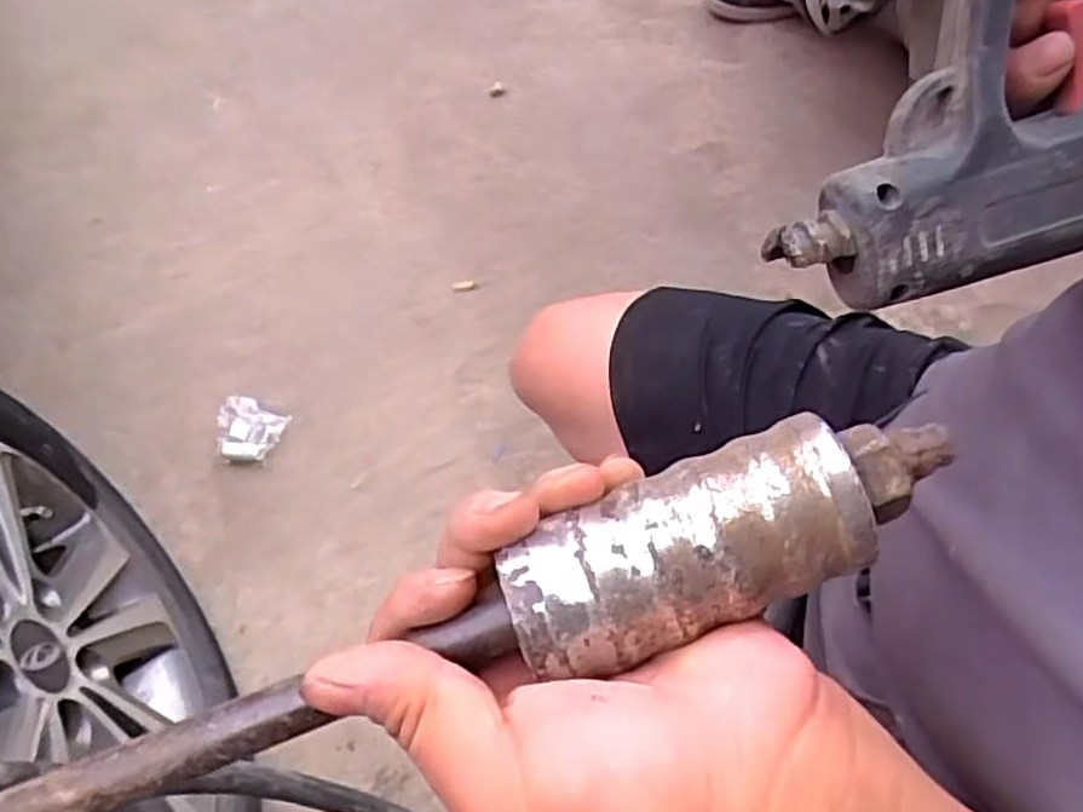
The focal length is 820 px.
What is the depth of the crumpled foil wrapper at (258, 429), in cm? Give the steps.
Edges: (216, 420), (291, 420)
Real size ≈ 9.0 cm
Size in the image = 291 − 216 = 75 px
Distance from the camera = focal length × real size / size in the image = 820 × 9.0 / 75 = 98.4 cm
